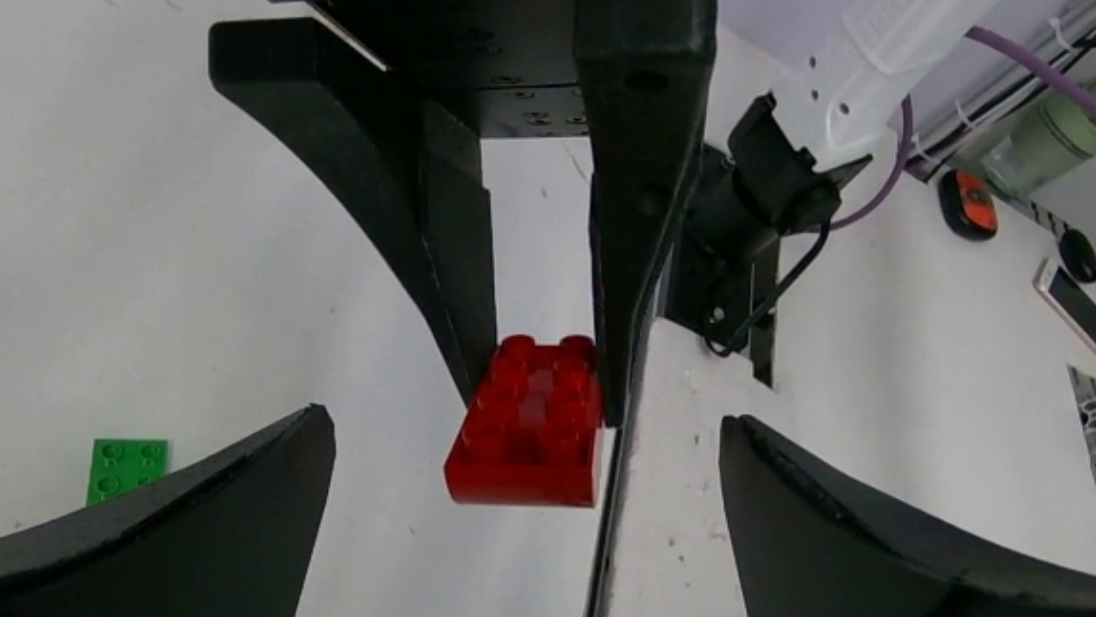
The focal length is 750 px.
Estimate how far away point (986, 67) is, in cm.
74.4
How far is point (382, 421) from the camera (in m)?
0.426
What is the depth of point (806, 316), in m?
0.644
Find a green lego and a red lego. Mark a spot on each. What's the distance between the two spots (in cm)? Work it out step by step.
Green lego: at (125, 465), depth ~ 35.1 cm
Red lego: at (527, 447), depth ~ 16.6 cm
Gap across the image ~ 20.0 cm
Depth gap = 35.1 - 16.6 = 18.5 cm
Distance = sqrt(gap across the image**2 + depth gap**2) = sqrt(20.0**2 + 18.5**2) = 27.2 cm
